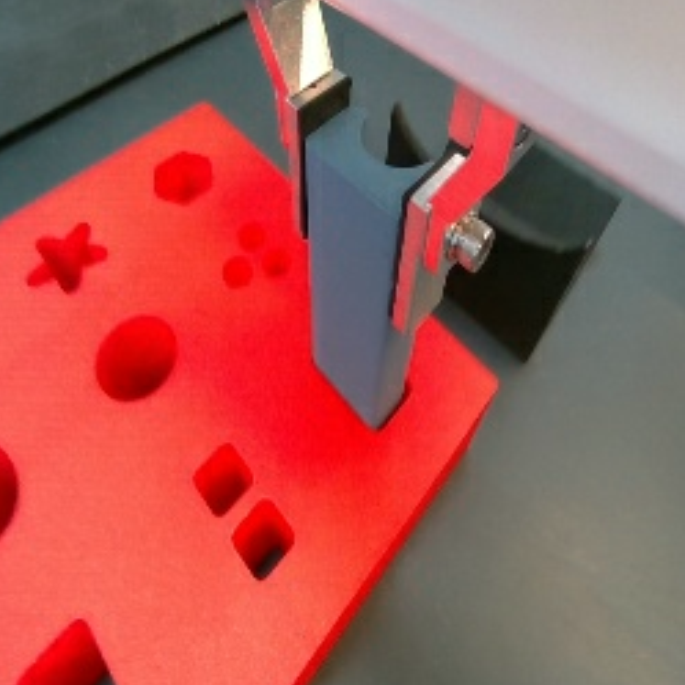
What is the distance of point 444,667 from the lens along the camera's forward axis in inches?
7.27

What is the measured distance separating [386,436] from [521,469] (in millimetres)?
93

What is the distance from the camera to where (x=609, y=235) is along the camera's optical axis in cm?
31.4

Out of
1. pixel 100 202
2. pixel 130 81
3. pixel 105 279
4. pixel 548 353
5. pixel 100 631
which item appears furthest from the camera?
pixel 130 81

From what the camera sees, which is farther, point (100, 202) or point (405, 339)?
point (100, 202)

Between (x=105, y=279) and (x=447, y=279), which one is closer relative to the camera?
(x=105, y=279)

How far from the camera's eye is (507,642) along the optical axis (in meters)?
0.190

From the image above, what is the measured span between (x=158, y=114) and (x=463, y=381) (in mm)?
302

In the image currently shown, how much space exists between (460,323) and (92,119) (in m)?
0.314

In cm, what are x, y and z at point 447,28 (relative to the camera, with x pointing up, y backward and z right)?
(4.0, -7.3, 1.8)

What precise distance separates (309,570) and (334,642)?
0.037m

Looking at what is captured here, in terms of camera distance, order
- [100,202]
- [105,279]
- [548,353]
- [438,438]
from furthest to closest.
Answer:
[548,353], [100,202], [105,279], [438,438]

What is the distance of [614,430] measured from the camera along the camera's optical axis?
24.1cm

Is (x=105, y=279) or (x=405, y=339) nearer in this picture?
(x=405, y=339)

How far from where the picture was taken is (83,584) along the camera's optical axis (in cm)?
14.7

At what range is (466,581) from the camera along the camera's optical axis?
0.201 m

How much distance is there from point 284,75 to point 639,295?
10.85 inches

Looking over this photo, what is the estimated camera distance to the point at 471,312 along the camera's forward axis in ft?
0.887

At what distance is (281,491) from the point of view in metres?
0.166

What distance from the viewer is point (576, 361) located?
0.261 m

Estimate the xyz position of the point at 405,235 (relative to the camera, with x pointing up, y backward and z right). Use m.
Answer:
(0.021, -0.113, 0.016)

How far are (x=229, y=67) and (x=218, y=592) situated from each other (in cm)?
35.4

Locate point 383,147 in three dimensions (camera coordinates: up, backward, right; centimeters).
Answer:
(11.8, -34.7, 3.3)
